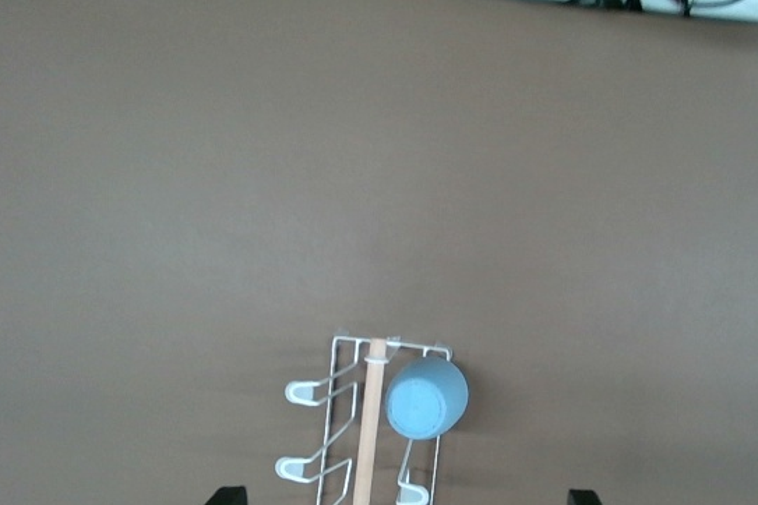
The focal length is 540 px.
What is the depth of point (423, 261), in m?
0.622
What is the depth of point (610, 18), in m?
0.620
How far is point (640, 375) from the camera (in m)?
0.626
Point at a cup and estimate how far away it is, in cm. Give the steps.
Location: (426, 399)
Edge pixels: (399, 372), (453, 425)
Size in the image = √((453 - 399)² + (425 - 372)²) = 76 px
Real size ≈ 6.6 cm
Distance = focal length × real size / size in the image = 540 × 6.6 / 76 = 46.9 cm
